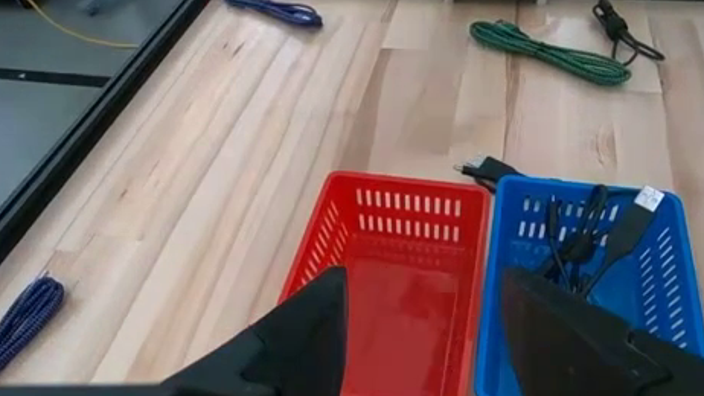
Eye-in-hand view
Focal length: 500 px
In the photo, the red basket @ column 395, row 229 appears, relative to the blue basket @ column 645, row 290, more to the left.
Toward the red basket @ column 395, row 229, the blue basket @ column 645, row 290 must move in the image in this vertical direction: up.
